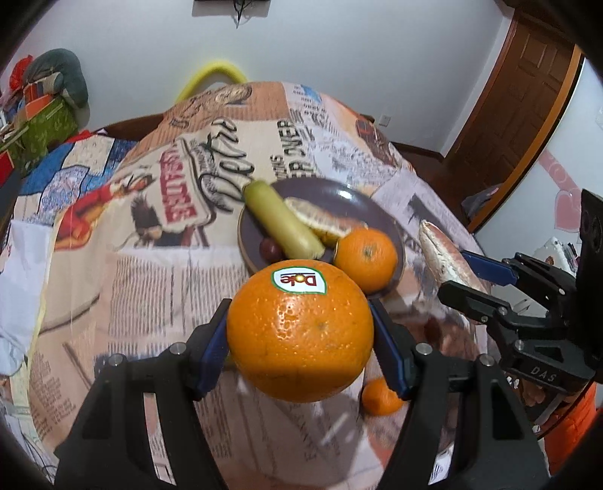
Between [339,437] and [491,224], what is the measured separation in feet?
4.748

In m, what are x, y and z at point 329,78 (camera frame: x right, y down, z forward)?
(0.172, -1.053, 1.206)

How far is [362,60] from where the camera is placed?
111.3 cm

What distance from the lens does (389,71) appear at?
120.2 centimetres

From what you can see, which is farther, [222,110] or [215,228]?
[222,110]

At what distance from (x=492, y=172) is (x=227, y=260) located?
7.081 ft

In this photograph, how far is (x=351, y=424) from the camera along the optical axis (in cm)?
14.6

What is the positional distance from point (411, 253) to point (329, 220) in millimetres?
127

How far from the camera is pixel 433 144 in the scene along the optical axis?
1.876 metres

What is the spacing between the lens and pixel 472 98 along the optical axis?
1369 millimetres

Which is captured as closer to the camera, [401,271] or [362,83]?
[401,271]

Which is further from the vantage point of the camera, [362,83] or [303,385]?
[362,83]

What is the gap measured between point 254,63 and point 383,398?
148.7cm

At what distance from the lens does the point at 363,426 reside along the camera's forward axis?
0.478ft

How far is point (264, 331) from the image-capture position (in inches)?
3.02

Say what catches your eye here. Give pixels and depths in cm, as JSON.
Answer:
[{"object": "large orange", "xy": [300, 332], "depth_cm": 7.5}, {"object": "tablecloth", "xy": [151, 287], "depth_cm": 18.1}]

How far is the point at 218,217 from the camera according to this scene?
0.250 meters

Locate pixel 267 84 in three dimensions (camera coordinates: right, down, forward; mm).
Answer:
(-95, -430, 515)
